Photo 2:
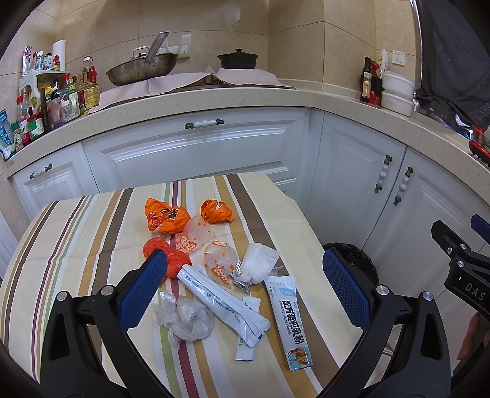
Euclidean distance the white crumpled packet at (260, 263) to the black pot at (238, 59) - 80.8 centimeters
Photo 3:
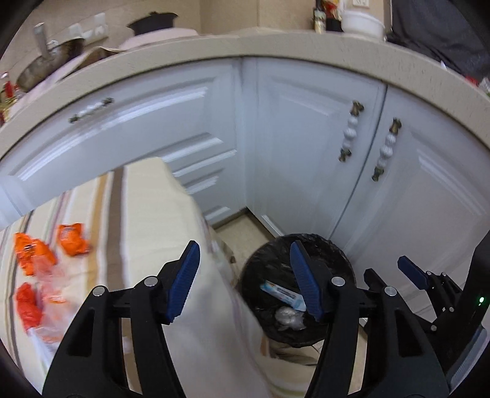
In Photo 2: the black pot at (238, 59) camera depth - 66.0 centimeters
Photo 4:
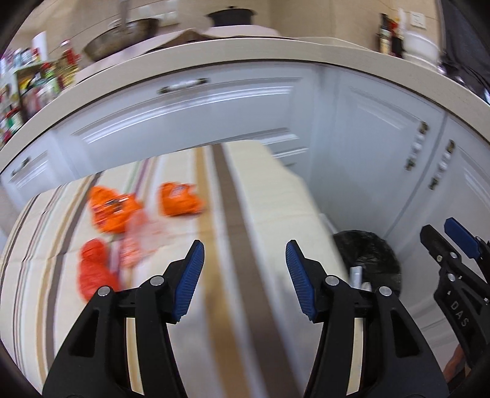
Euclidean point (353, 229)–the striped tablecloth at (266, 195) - 49.2 centimeters
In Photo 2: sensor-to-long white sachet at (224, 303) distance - 19.2 centimeters
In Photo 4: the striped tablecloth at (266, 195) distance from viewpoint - 25.1 centimeters
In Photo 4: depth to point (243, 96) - 45.7 centimeters
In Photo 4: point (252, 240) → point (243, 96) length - 40.9 centimeters
